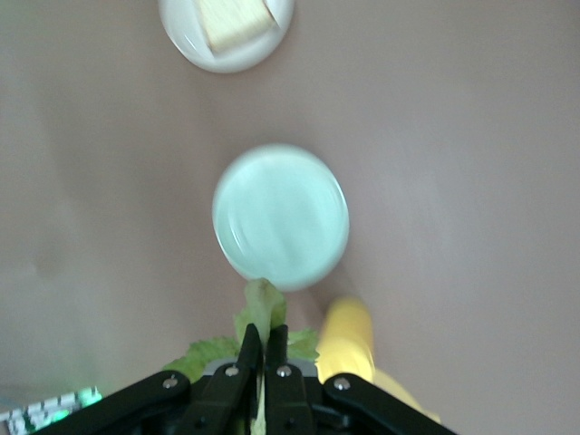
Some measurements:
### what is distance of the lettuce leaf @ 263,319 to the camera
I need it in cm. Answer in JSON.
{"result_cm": 15.0}

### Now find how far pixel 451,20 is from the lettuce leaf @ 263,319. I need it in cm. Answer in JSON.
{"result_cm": 50.0}

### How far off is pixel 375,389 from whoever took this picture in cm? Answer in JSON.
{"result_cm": 10.7}

